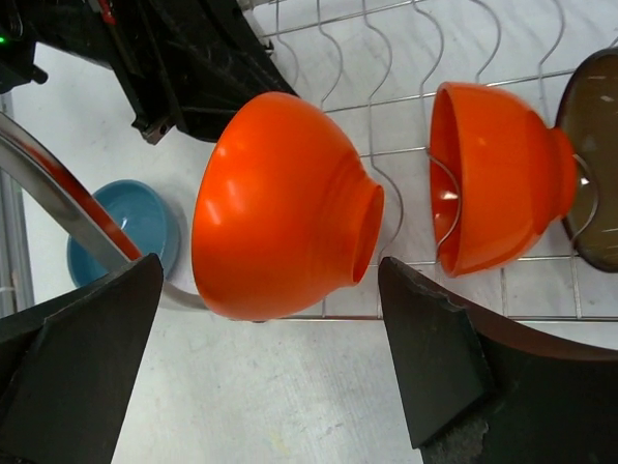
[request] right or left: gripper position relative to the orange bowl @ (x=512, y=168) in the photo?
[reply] left
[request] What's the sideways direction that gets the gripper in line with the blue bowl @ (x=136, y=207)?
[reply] left
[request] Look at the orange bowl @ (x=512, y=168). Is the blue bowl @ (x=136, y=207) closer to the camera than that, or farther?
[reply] farther
